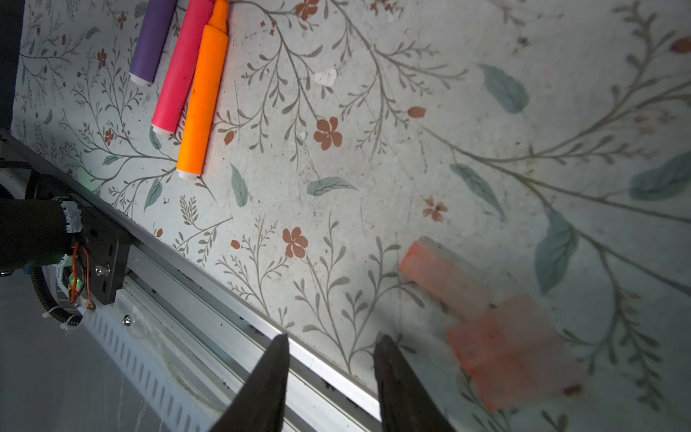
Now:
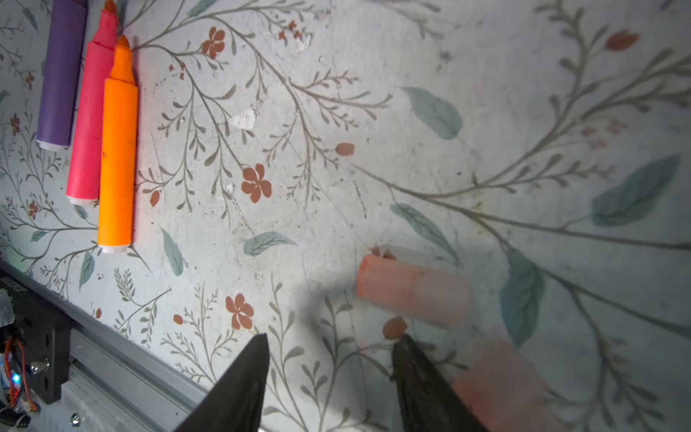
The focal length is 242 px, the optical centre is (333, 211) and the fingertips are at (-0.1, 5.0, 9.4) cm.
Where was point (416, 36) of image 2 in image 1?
[500, 20]
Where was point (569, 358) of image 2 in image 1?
[588, 306]
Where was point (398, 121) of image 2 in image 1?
[470, 93]
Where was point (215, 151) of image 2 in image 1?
[294, 101]
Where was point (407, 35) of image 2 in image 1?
[492, 19]
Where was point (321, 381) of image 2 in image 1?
[361, 307]
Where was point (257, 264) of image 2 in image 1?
[317, 203]
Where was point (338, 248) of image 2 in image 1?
[395, 196]
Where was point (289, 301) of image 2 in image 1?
[342, 238]
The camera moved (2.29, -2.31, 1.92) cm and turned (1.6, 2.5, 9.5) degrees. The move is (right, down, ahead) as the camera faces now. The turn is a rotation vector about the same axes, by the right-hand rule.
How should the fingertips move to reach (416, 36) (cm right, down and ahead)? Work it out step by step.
Match in image 1: (500, 20)
Lens distortion: small, but non-square pixels can throw off triangulation
Depth ≈ 8.9 cm
Right of the camera ≈ 3.1 cm
Down from the camera ≈ -6.1 cm
Offset = (right, down, depth) - fingertips = (3.1, -6.1, 8.9) - (-0.1, 5.0, 9.4) = (3.2, -11.1, -0.5) cm
If I closed now, would that point be between the fingertips? no
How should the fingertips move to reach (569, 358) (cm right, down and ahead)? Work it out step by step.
Match in image 1: (588, 306)
Lens distortion: small
Without the rotation = (588, 306) rotated by (-1.6, -2.5, -9.5) degrees = (581, 268)
Disparity in y = 268 - 358 = -90 px
Pixels from centre = 268 - 211 = 57 px
Depth = (focal length × move down - pixels from centre × move ahead) / disparity = (242 × (-2.31) - 57 × 1.92) / (-90) = (-559.02 - 109.44) / (-90) = -668.46 / (-90) = 7.4 cm
Right of the camera ≈ 7.3 cm
Down from the camera ≈ 4.2 cm
Offset = (right, down, depth) - fingertips = (7.3, 4.2, 7.4) - (-0.1, 5.0, 9.4) = (7.4, -0.8, -2.0) cm
If I closed now, would that point be between the fingertips? no
